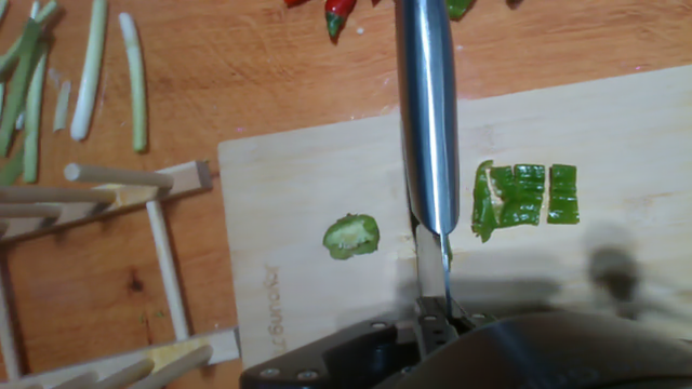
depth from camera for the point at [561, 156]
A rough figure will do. 30 centimeters
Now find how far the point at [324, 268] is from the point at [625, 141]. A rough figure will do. 20 centimeters
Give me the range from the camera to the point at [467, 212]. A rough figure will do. 30 centimeters
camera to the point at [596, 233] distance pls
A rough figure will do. 29 centimeters
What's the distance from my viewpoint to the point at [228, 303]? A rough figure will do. 34 centimeters
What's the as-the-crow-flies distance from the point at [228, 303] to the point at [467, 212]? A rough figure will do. 17 centimeters
